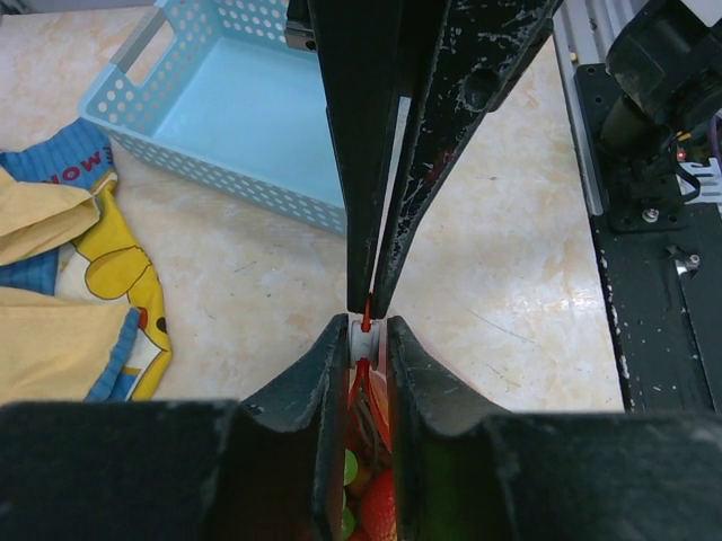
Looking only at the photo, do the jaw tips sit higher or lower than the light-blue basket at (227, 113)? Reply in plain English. In the photo, the jaw tips appear lower than the light-blue basket at (227, 113).
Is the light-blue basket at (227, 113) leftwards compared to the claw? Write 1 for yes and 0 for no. 1
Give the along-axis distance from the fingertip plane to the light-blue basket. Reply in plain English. Looks like 36.8 cm.
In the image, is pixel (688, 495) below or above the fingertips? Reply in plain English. In the image, pixel (688, 495) is below the fingertips.
